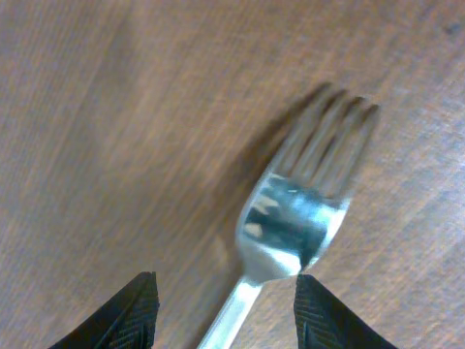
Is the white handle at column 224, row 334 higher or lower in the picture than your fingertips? Lower
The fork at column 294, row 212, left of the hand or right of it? right
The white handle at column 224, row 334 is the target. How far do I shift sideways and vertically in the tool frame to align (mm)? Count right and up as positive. 1, -41
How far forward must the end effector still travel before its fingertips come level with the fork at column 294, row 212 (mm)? 21
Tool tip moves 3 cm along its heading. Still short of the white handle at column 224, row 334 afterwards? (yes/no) No
